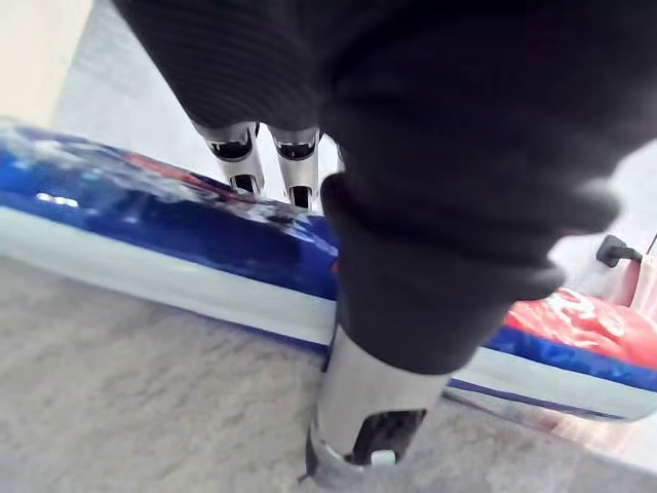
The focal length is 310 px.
Query: Could you estimate how far the spot at pixel (75,273) is from the camera in inches?
Result: 3.3 inches
Query: Could you work out the distance between the spot at pixel (257,376) and the spot at pixel (75,273) in inches?
Result: 2.2 inches
Query: For the spot at pixel (589,270) and the spot at pixel (273,25), whose distance to the camera is larger?
Result: the spot at pixel (589,270)
